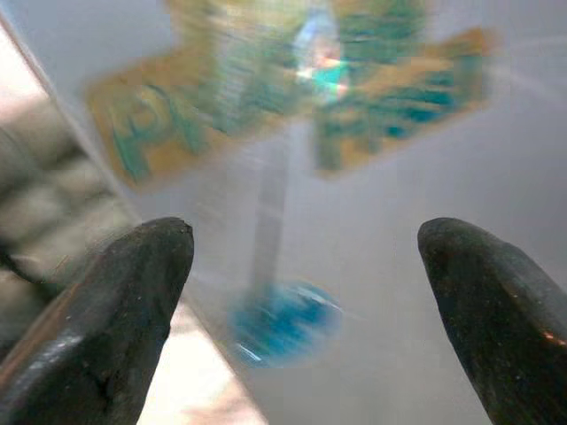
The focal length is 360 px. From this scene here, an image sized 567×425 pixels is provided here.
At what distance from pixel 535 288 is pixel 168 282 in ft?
0.24

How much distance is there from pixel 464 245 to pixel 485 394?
0.03m

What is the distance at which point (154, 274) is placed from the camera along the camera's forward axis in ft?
0.24

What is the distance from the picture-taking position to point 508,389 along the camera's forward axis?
67 mm

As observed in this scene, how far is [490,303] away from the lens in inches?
2.70

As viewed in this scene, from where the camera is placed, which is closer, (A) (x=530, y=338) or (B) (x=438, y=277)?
(A) (x=530, y=338)

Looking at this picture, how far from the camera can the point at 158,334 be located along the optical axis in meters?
0.08

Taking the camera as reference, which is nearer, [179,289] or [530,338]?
[530,338]

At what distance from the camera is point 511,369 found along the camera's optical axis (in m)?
0.06

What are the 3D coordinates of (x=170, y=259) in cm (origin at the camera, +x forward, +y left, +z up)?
(8.3, 2.6, -1.2)

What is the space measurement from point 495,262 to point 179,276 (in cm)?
7.2

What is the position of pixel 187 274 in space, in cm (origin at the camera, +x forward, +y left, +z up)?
(10.2, 2.7, -1.9)

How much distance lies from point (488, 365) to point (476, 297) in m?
0.01

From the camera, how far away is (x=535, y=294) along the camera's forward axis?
0.06 metres

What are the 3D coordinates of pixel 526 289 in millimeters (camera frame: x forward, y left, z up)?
(63, -44, -14)

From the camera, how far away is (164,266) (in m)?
0.08

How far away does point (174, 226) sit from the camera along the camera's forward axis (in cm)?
9.5

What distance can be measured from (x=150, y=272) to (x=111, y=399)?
2.3cm

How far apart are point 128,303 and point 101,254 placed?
0.061ft

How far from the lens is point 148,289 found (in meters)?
0.07
